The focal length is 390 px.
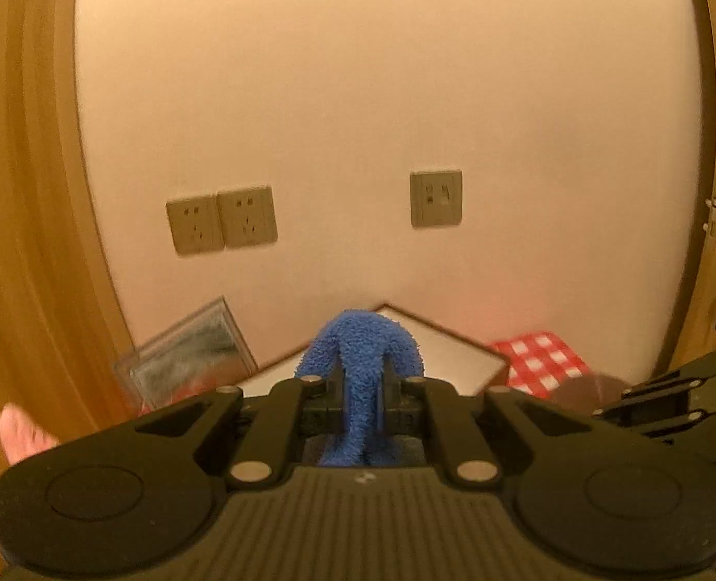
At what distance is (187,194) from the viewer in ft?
1.741

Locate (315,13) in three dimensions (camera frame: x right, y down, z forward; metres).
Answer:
(-0.063, -0.391, 0.446)

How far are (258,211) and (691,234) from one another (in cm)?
100.1

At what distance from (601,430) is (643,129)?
0.808 m

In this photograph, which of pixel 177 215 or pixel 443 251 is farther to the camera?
pixel 443 251

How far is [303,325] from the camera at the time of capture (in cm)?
64.6

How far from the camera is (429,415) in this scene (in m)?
0.086

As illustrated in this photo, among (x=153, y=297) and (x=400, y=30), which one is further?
(x=153, y=297)

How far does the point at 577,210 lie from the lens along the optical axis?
624 mm

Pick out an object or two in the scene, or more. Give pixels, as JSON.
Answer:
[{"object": "fluffy blue towel", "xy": [363, 354]}]

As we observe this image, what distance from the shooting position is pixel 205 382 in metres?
0.531

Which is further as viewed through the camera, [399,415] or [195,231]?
[195,231]

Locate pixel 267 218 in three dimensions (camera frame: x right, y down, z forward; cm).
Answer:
(-13.4, -10.7, 56.0)

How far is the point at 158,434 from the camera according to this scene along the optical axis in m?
0.075

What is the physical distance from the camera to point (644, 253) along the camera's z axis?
27.30 inches

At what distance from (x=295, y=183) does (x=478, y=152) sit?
0.286 m

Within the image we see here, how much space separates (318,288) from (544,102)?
0.491m

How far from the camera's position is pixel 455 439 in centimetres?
7.1
